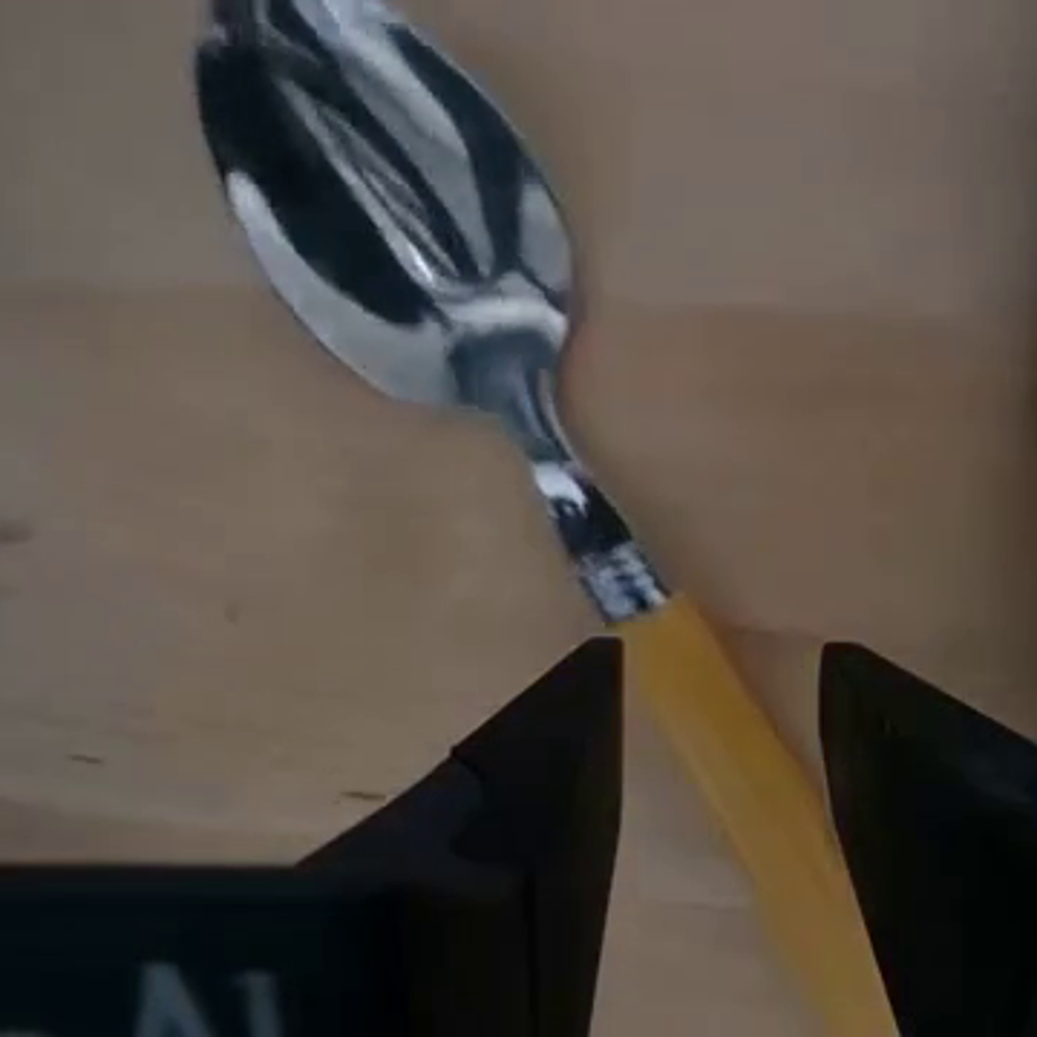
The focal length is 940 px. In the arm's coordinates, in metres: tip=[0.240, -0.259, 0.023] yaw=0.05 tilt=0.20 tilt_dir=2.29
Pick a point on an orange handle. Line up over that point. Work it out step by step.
Orange handle: at (712, 707)
Where the gripper would land: (743, 596)
Gap right in the image ≈ -0.005 m
Gap up in the image ≈ -0.018 m
Image right, in the arm's axes = (cos(yaw), sin(yaw)) = (cos(0.05), sin(0.05)) = (0.999, 0.050)
Image up, in the arm's axes = (-sin(yaw), cos(yaw)) = (-0.050, 0.999)
Move = gap right × image right + gap up × image up = -0.005 × (0.999, 0.050) + (-0.018) × (-0.050, 0.999) = (-0.004, -0.018) m
Target = tip + move = (0.240, -0.259) + (-0.004, -0.018) = (0.236, -0.277) m
Length of the move = √((-0.004)² + (-0.018)²) = 0.018 m
Lined up before moving (within 0.02 m)? 0.018 < 0.02, so yes
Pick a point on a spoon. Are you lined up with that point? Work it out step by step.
Spoon: at (396, 217)
Where the gripper would land: (743, 596)
Gap right in the image ≈ -0.054 m
Gap up in the image ≈ 0.060 m
Image right, in the arm's axes = (cos(yaw), sin(yaw)) = (cos(0.05), sin(0.05)) = (0.999, 0.050)
Image up, in the arm's axes = (-sin(yaw), cos(yaw)) = (-0.050, 0.999)
Move = gap right × image right + gap up × image up = -0.054 × (0.999, 0.050) + 0.060 × (-0.050, 0.999) = (-0.057, 0.057) m
Target = tip + move = (0.240, -0.259) + (-0.057, 0.057) = (0.183, -0.202) m
Length of the move = √((-0.057)² + 0.057²) = 0.081 m
Lined up (within 0.02 m)? 0.081 ≥ 0.02, so no
